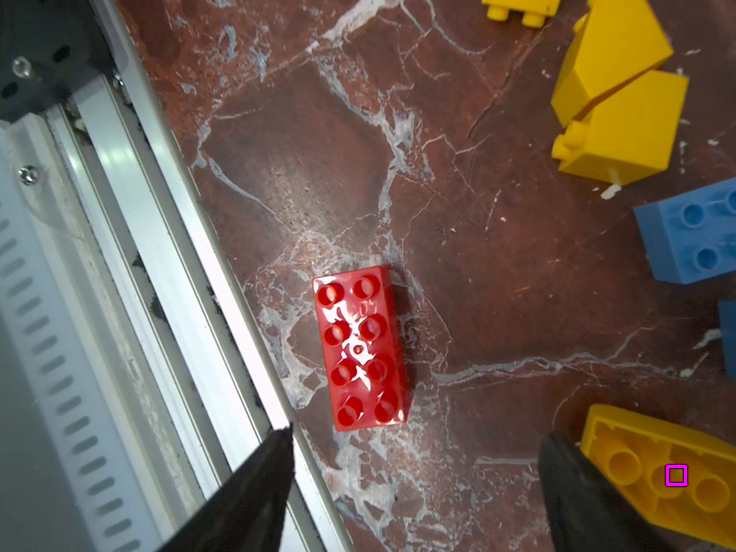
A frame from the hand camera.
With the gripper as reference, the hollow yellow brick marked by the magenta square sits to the right.
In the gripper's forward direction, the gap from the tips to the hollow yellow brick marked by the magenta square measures two centimetres.
